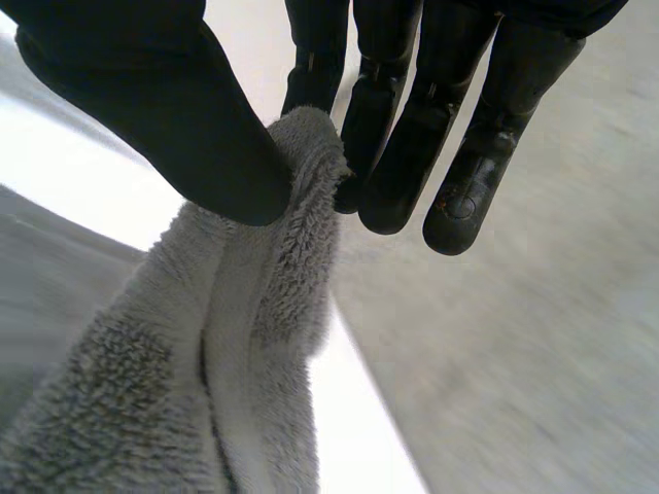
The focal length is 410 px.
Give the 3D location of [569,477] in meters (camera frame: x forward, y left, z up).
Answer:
(0.458, -0.278, -0.267)

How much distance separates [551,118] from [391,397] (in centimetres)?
48.4

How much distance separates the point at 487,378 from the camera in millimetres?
536

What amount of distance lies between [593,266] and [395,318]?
275mm

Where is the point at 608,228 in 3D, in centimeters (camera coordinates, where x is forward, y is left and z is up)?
(52.5, -36.9, 1.9)

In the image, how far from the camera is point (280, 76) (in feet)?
2.550

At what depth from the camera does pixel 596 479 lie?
1.464ft

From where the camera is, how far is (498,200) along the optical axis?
612 millimetres

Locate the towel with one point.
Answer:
[154, 411]

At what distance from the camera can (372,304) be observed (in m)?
0.658

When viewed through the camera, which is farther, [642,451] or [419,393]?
[419,393]

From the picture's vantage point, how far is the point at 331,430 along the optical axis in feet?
1.364

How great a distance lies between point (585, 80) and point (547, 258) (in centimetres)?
28.8

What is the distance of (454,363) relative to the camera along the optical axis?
563 mm

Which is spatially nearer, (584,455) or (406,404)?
(584,455)

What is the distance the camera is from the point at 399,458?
51.4cm

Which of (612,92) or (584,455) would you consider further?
(612,92)

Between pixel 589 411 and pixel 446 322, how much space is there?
19.6 centimetres
